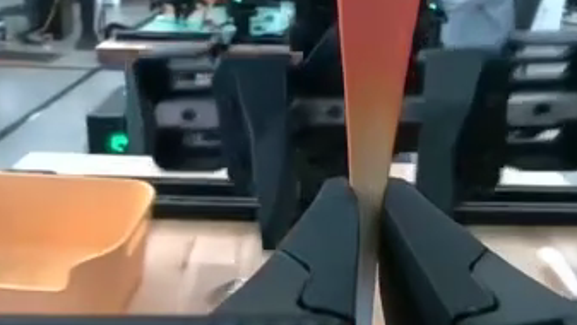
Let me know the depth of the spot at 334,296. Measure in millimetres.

64 millimetres

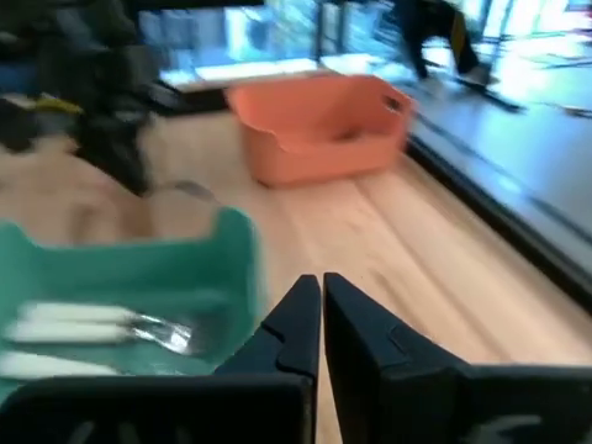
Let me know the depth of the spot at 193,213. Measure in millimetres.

423 millimetres

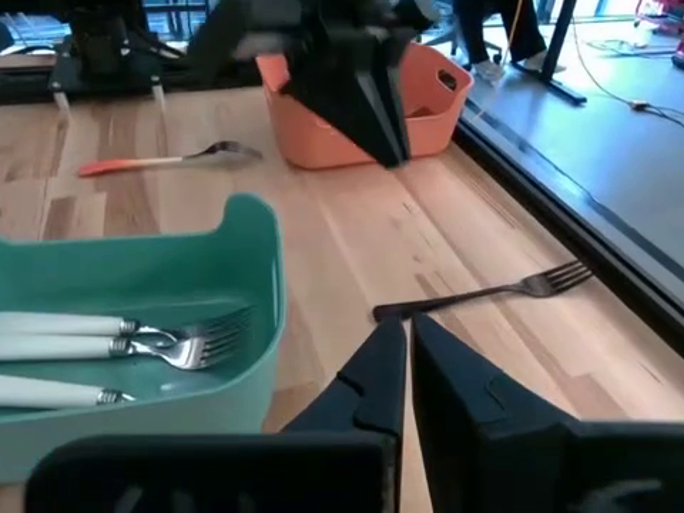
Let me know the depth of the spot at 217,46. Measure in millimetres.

204 millimetres

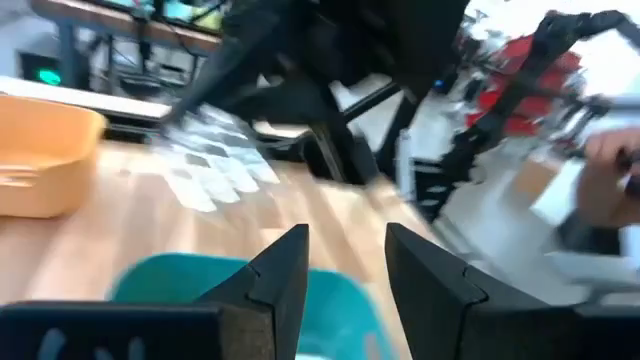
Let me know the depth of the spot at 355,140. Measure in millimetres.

204 millimetres

